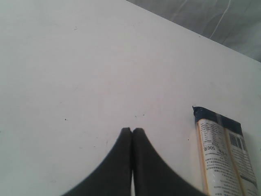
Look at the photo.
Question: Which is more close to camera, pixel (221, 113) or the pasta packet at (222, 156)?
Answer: the pasta packet at (222, 156)

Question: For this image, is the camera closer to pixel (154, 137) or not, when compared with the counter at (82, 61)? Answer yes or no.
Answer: yes

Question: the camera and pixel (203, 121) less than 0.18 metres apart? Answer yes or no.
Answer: no

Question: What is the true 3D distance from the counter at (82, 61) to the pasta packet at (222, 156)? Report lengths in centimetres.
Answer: 27.7 centimetres

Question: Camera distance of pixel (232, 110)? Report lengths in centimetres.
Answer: 41.0 centimetres

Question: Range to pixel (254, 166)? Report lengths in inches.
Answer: 12.4 inches

